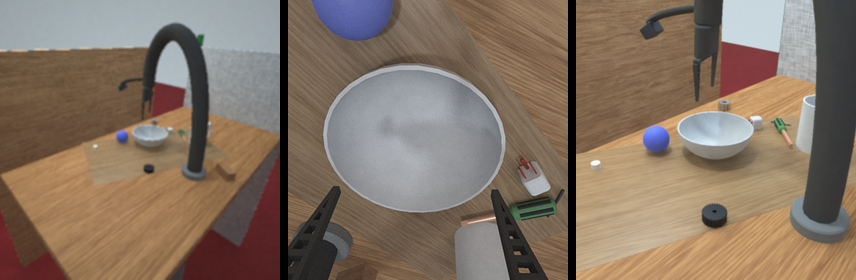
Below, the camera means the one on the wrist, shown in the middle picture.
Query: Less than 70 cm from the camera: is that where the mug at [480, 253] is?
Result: Yes
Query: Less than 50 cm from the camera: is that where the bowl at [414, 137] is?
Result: Yes
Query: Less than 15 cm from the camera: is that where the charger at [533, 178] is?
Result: No
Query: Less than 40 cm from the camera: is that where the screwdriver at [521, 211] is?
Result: Yes
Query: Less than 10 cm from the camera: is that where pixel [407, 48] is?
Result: No
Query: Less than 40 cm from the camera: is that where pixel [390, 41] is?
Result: Yes
